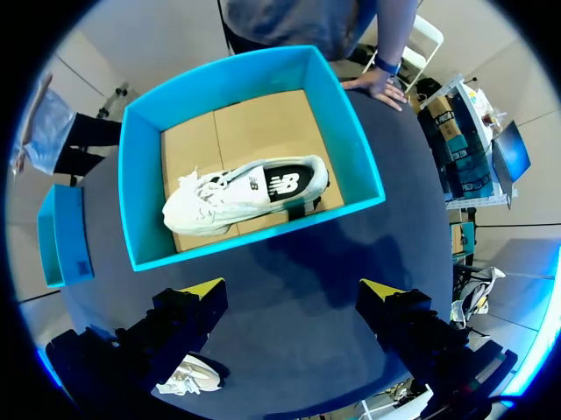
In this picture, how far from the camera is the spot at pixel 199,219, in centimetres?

25.4 cm.

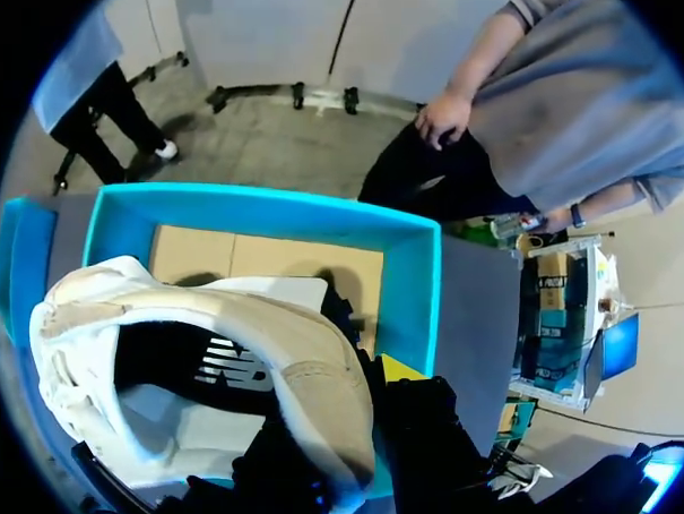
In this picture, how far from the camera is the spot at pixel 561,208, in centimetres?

38.5 cm.

